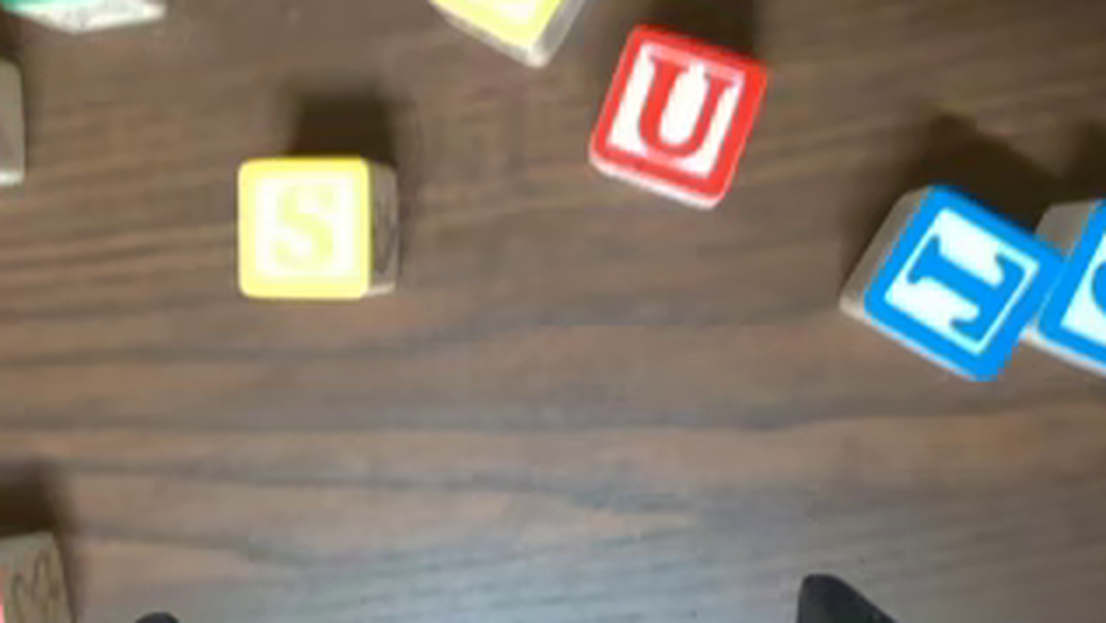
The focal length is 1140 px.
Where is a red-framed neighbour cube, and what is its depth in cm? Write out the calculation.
Pixel: (677, 113)
Edges: (651, 191), (703, 46)
Size in the image = sqrt((703 - 651)**2 + (191 - 46)**2) = 154 px
Real size ~ 3.2 cm
Distance from the camera = focal length * real size / size in the image = 1140 * 3.2 / 154 = 23.7 cm
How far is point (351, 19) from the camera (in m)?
0.283
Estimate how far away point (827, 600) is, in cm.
8.8
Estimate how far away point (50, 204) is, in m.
0.297
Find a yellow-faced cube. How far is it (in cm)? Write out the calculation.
Pixel: (313, 197)
Edges: (239, 229), (393, 229)
Size in the image = 393 - 239 = 154 px
Real size ~ 3.5 cm
Distance from the camera = focal length * real size / size in the image = 1140 * 3.5 / 154 = 25.9 cm
